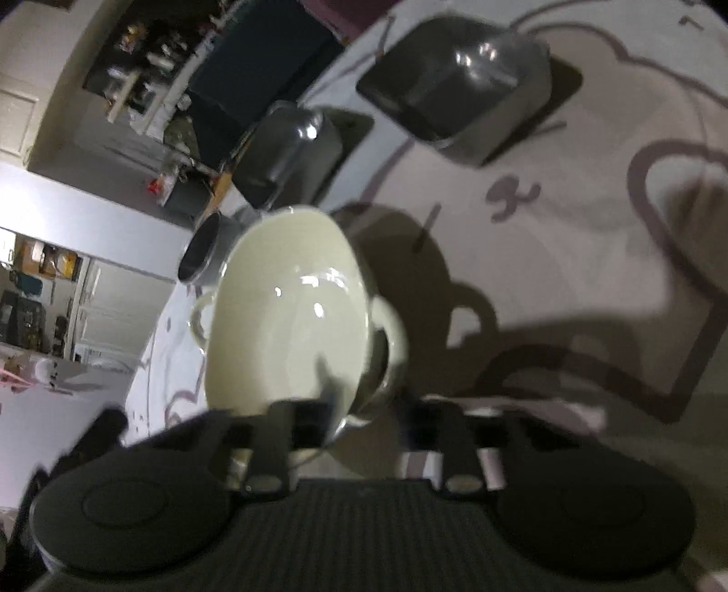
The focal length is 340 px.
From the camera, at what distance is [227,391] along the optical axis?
22.8cm

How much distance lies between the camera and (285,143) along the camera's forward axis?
0.33 metres

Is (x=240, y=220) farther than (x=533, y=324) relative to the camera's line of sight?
Yes

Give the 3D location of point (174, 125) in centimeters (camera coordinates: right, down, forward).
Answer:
(-103.5, -100.6, 142.9)

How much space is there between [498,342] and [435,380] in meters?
0.04

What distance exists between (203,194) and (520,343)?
6.820 feet

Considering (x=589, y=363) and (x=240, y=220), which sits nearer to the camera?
(x=589, y=363)

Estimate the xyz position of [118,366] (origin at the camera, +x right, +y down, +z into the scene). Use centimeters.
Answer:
(-210.3, 48.2, 230.9)

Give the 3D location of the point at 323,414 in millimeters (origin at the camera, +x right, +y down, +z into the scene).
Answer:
(-12, 32, 100)

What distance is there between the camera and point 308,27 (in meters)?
0.67

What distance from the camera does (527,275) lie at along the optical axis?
0.16m

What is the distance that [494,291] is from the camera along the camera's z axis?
6.62 inches

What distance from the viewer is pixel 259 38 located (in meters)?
0.65

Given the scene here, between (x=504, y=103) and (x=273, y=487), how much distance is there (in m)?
0.18

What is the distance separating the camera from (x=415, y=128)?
0.20 m

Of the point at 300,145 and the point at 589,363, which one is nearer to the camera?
the point at 589,363

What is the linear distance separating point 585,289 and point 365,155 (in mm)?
201

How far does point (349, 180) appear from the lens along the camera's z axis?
0.26 m

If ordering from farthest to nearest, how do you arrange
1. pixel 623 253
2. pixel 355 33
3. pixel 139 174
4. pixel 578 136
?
pixel 139 174
pixel 355 33
pixel 578 136
pixel 623 253

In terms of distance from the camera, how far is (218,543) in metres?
0.04

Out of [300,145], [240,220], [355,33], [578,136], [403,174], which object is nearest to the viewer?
[578,136]

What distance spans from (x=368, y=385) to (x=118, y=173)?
2.33 m

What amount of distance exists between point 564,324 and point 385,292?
0.370ft
